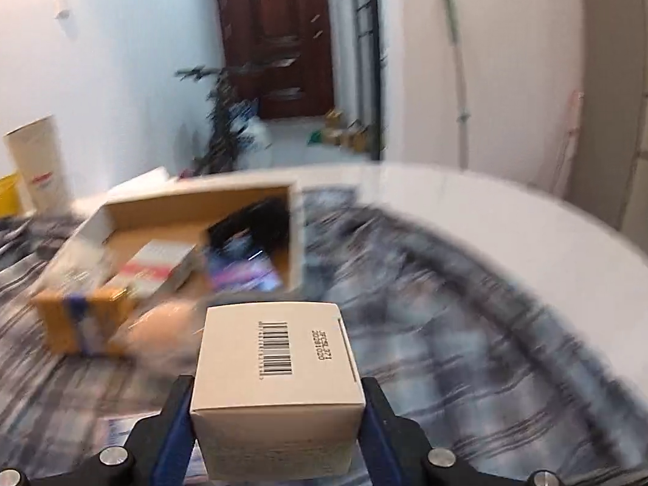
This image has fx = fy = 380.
A gripper closing on the cardboard box at 279,399 needs an opening of about 4.9cm.
Between the cardboard box at 279,399 and the barcode at 272,334, the one that lies farther from the camera is the barcode.
